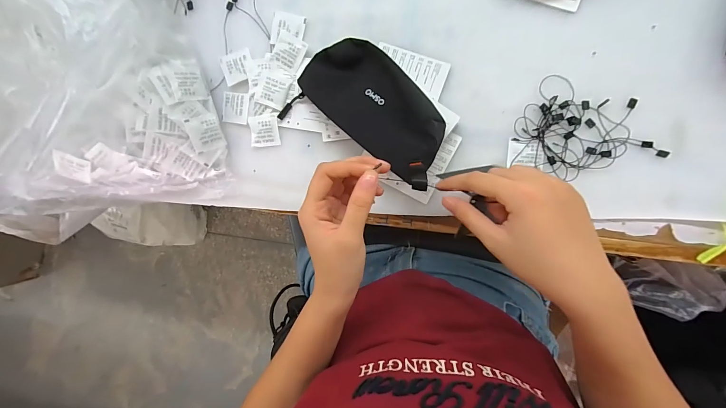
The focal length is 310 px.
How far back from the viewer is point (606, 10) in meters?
0.347

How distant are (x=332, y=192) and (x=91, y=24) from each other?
312 mm

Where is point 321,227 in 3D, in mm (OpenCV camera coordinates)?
(-35, 20, 264)

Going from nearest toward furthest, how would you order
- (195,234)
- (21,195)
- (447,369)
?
(447,369), (21,195), (195,234)

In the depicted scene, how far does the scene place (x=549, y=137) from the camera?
36.0 centimetres

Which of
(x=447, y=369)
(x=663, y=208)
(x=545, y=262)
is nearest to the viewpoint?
(x=545, y=262)

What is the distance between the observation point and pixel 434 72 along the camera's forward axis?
37.6 centimetres

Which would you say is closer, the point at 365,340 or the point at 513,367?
the point at 513,367

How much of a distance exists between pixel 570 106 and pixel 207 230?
1.305 meters

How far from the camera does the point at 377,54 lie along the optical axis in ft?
1.164

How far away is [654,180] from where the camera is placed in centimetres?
35.0

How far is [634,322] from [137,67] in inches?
21.44

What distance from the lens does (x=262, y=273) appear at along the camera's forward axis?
49.51 inches

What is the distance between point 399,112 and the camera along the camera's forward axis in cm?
34.8

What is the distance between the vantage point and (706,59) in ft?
1.075

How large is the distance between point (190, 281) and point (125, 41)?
3.892ft

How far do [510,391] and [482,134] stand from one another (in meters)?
0.265

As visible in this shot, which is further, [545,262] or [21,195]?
[21,195]

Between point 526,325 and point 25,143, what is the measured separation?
2.057ft

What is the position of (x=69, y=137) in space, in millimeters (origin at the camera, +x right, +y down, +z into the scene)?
(-353, -80, 378)

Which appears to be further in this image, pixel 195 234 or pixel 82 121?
pixel 195 234

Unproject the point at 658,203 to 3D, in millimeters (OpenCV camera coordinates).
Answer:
(331, 0, 352)

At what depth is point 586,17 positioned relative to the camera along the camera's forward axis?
1.149ft
